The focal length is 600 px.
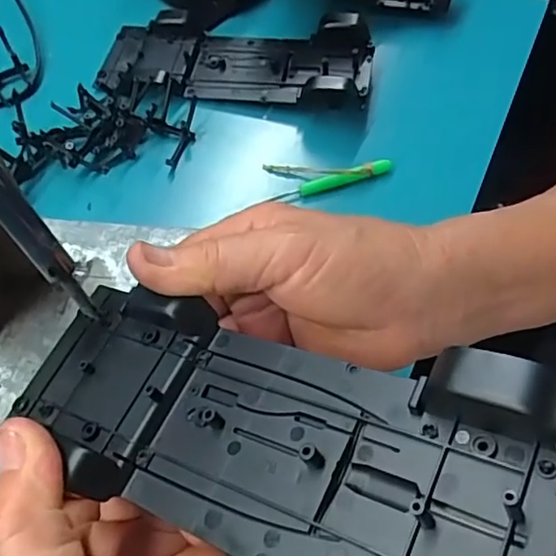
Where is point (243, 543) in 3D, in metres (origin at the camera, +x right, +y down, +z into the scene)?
(-0.010, 0.078, 0.175)

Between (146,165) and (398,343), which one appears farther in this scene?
(146,165)

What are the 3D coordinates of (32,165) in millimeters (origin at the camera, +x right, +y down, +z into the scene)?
(-159, -73, 399)

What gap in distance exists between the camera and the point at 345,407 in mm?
188

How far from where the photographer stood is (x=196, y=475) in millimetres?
195

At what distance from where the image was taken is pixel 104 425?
0.216 m

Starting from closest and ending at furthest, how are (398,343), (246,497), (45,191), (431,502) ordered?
(431,502)
(246,497)
(398,343)
(45,191)

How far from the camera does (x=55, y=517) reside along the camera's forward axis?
18.6cm

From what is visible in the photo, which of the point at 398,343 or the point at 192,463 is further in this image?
the point at 398,343

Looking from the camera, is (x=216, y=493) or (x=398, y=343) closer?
(x=216, y=493)

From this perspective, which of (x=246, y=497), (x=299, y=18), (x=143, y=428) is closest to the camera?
(x=246, y=497)

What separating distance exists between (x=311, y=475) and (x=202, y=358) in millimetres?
64

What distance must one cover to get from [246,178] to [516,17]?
0.284 metres

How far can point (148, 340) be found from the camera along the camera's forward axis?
23.2 cm

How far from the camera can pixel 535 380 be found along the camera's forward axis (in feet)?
0.495

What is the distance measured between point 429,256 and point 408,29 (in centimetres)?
31.0

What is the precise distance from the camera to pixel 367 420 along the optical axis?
0.183 meters

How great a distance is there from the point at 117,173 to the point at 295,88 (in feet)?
0.448

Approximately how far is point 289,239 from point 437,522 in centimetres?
10.9

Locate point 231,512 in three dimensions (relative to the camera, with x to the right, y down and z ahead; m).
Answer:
(-0.014, 0.071, 0.182)

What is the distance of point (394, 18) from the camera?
0.473 meters

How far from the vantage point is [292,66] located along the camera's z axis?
44.1 cm

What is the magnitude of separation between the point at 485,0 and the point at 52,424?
47.4cm
